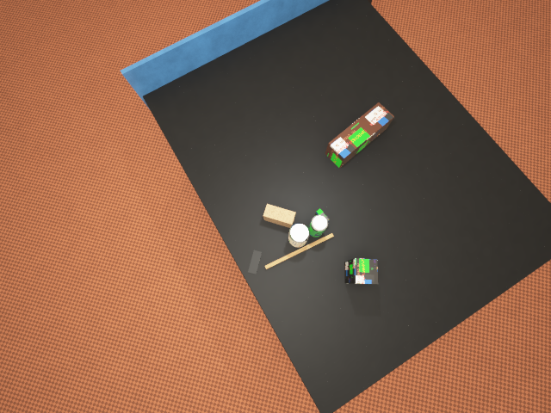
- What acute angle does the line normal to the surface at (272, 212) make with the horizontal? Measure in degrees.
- Approximately 90 deg
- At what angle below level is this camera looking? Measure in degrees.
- Approximately 75 deg
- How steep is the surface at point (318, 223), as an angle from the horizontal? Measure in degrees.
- Approximately 1 deg
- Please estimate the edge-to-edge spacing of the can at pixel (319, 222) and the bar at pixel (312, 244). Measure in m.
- Approximately 0.010 meters
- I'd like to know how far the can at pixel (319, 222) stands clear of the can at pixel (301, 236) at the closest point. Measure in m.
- Approximately 0.011 meters
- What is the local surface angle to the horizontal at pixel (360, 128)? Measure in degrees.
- Approximately 0 deg
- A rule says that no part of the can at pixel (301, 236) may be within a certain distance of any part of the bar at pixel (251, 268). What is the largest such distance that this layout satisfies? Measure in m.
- Approximately 0.103 meters
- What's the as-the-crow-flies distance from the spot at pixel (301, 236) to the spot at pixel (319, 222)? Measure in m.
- Approximately 0.071 meters
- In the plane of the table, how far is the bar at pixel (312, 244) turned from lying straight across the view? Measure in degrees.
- Approximately 25 deg
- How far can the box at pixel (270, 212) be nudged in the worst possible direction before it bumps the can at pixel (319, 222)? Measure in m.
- Approximately 0.057 meters
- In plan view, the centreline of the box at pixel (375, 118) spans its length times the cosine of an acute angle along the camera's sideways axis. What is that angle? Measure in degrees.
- Approximately 40 deg
